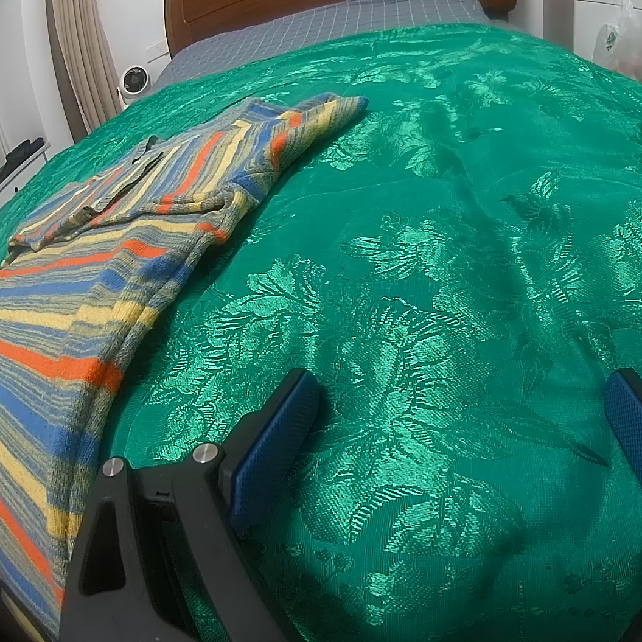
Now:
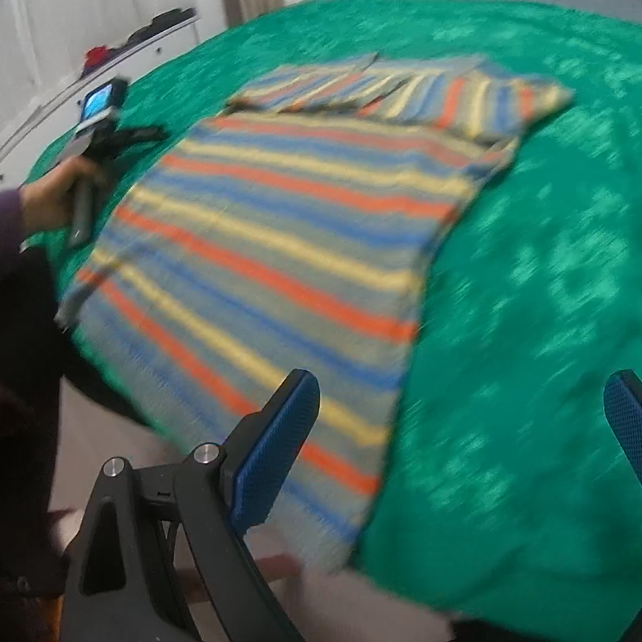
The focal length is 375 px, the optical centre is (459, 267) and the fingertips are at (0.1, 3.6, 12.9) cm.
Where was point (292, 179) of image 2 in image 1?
[15, 339]
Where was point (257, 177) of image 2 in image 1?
out of view
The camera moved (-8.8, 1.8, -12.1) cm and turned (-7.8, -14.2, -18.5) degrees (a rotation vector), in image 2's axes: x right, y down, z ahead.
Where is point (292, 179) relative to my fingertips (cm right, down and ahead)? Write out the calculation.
In image 1: (15, 339)
Lens distortion: too large to triangulate
Estimated depth ≈ 27.1 cm
Right of the camera ≈ -13.3 cm
Down from the camera ≈ -7.0 cm
Offset = (right, down, depth) - fingertips = (-13.3, -7.0, 27.1) - (0.1, 3.6, 12.9) = (-13.4, -10.6, 14.2) cm
Would closing now pinch that exact spot? no
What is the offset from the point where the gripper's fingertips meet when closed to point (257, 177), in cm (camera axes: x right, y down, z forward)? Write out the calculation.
In image 1: out of view, so can't triangulate
Estimated depth ≈ 27.6 cm
Right of the camera ≈ -17.0 cm
Down from the camera ≈ -7.5 cm
Offset = (right, down, depth) - fingertips = (-17.0, -7.5, 27.6) - (0.1, 3.6, 12.9) = (-17.1, -11.1, 14.7) cm
Would closing now pinch that exact spot? no
